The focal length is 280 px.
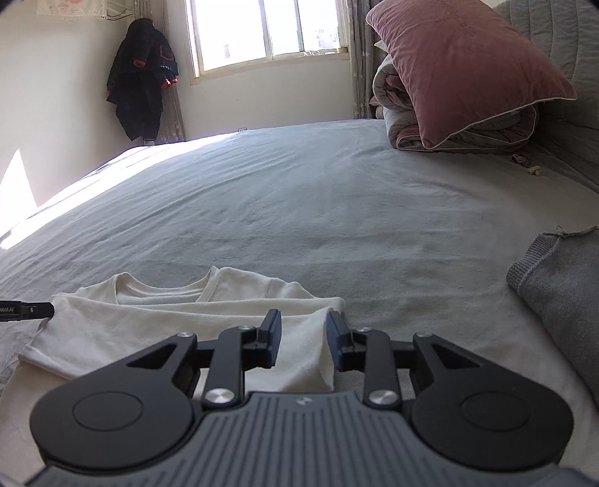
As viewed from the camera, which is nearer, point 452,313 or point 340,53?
point 452,313

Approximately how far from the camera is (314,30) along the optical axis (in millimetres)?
1889

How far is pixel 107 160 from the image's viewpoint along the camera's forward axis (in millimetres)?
1815

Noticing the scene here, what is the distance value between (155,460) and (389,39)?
2.847ft

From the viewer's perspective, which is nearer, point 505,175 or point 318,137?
point 505,175

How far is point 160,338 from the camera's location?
216mm

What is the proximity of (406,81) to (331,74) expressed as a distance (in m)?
1.735

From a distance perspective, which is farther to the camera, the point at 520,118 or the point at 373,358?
the point at 520,118

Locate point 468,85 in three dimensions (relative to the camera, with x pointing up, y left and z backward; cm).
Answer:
(33.3, -34.1, -42.4)

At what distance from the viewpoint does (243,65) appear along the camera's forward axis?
78.81 inches

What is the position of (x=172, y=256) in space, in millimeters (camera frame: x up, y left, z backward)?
(-11, 176, -350)

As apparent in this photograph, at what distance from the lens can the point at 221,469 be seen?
0.115 feet

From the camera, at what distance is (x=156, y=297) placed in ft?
0.875

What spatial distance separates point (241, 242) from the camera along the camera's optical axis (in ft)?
1.201

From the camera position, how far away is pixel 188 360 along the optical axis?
7.5 cm

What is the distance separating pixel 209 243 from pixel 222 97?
2.302 m

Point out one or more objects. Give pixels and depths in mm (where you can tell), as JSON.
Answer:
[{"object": "cream shirt", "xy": [157, 330], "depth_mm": 223}, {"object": "grey knit garment", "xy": [561, 296]}]

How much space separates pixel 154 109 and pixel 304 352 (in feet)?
8.035
